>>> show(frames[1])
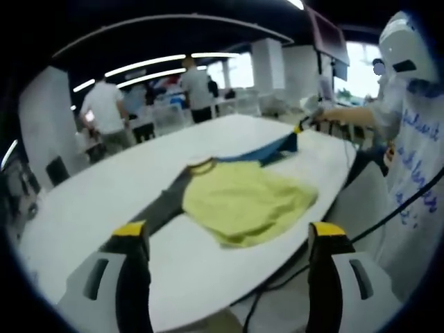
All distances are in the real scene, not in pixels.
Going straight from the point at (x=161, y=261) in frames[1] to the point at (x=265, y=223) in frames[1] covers 26.3 cm.
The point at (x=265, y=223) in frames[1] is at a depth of 32.1 cm.
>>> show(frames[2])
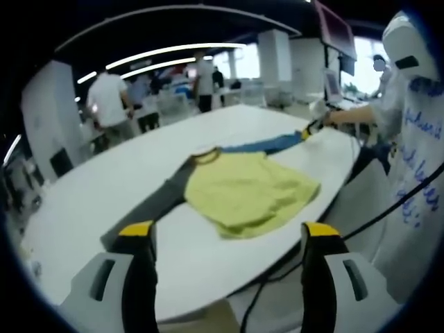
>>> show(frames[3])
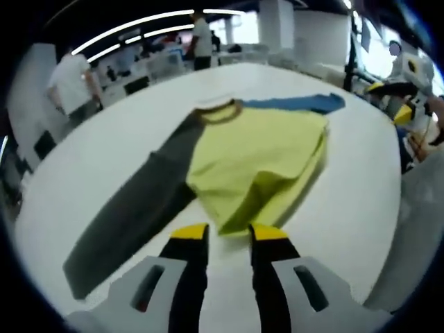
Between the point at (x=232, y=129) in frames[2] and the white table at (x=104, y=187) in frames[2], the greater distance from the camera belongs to the point at (x=232, y=129) in frames[2].
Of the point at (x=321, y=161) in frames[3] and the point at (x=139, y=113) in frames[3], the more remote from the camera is the point at (x=139, y=113) in frames[3].
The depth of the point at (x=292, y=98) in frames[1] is 445.8 cm.
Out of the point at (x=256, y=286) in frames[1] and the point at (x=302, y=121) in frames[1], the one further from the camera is the point at (x=302, y=121) in frames[1].
